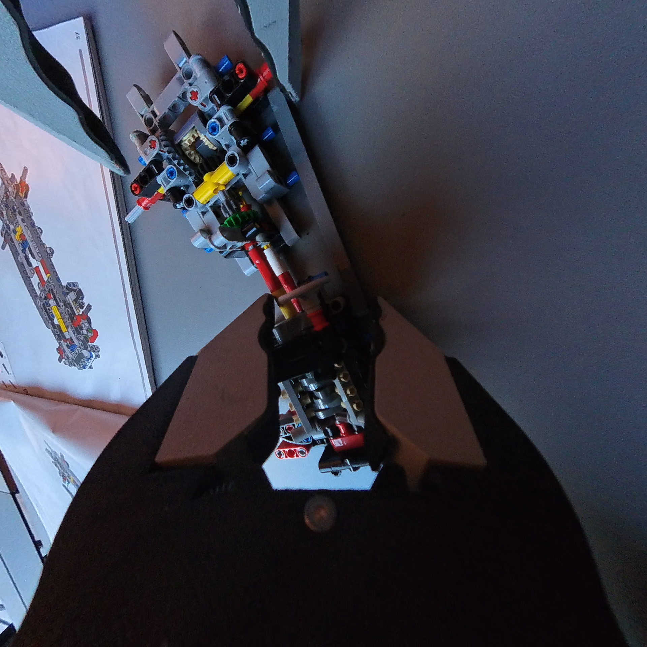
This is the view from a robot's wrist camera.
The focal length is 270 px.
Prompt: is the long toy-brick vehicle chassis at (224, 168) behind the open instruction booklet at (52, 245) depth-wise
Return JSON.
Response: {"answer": false}

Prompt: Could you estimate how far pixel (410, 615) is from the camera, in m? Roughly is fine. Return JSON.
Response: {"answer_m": 0.04}

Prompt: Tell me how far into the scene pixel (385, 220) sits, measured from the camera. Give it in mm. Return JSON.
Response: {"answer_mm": 142}

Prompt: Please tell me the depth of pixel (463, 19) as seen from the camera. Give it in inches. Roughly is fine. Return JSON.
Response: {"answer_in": 4}

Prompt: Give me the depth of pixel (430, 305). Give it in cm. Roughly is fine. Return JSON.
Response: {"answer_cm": 15}

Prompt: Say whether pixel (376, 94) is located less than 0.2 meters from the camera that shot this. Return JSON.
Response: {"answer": true}

